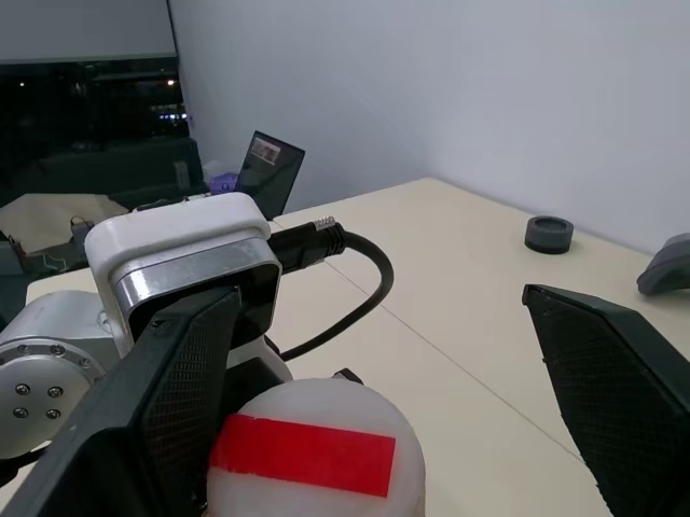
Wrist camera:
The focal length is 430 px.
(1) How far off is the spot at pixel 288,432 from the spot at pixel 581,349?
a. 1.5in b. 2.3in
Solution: b. 2.3in
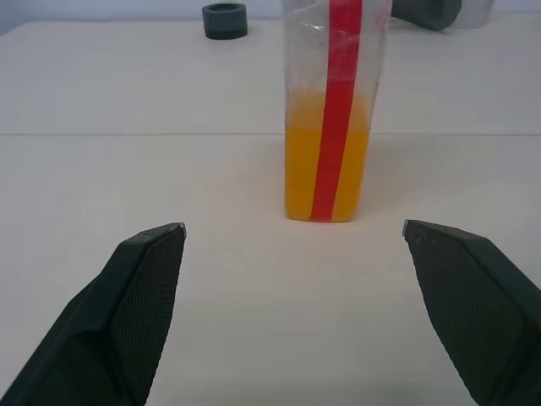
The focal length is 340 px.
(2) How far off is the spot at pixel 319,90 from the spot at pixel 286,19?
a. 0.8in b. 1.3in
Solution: b. 1.3in
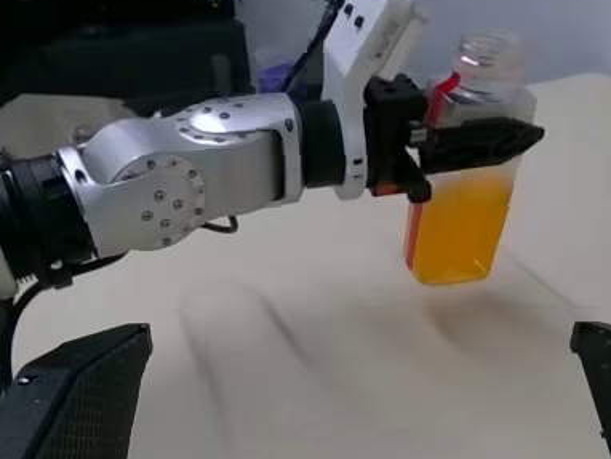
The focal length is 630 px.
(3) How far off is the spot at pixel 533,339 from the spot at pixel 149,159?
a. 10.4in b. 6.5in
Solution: a. 10.4in
